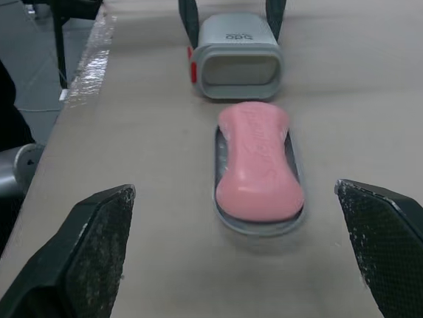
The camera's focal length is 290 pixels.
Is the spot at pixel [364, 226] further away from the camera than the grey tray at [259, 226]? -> No.
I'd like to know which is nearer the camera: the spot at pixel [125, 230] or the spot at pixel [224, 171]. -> The spot at pixel [125, 230].
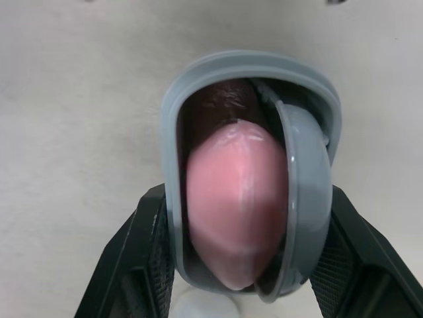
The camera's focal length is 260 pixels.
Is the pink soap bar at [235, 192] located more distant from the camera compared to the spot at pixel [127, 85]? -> No.
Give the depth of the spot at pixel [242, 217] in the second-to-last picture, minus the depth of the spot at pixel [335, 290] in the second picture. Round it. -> 9 cm.
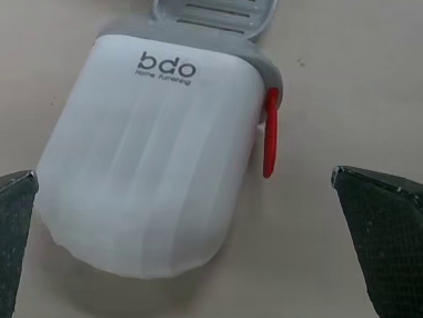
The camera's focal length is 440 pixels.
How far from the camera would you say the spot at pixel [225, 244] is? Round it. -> 14 cm.
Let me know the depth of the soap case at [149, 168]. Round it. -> 12 cm.
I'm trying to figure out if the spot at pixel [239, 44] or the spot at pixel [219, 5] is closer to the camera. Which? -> The spot at pixel [239, 44].
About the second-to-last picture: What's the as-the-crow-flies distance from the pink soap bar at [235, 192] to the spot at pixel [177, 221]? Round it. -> 2 cm.
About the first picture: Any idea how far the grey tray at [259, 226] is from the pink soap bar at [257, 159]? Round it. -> 4 cm.
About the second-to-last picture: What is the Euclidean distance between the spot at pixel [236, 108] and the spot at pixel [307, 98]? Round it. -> 2 cm.
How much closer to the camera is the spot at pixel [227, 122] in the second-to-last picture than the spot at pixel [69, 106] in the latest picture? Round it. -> 7 cm.
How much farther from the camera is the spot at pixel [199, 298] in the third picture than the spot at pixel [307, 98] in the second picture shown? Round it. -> 7 cm.
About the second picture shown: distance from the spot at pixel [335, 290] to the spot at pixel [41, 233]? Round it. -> 14 cm.
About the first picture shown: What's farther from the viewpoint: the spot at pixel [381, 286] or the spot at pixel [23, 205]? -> The spot at pixel [23, 205].
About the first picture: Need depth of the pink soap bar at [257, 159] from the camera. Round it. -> 16 cm.
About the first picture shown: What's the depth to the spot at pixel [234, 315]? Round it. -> 13 cm.
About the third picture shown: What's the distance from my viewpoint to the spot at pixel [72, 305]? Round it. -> 13 cm.
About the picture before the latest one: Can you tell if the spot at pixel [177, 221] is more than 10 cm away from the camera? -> No.
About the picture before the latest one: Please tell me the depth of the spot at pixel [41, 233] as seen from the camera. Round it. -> 14 cm.
